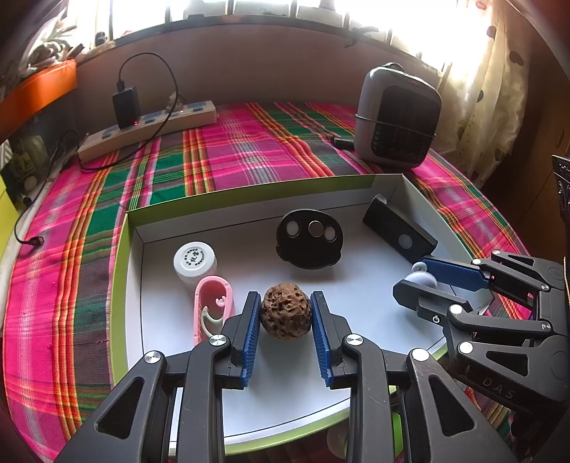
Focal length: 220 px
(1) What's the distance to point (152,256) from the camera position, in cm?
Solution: 14.3 cm
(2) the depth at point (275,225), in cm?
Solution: 17.3 cm
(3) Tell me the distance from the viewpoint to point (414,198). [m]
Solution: 0.179 m
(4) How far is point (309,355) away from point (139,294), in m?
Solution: 0.115 m
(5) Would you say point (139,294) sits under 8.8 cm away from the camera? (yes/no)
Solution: no
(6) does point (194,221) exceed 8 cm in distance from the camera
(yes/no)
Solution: yes
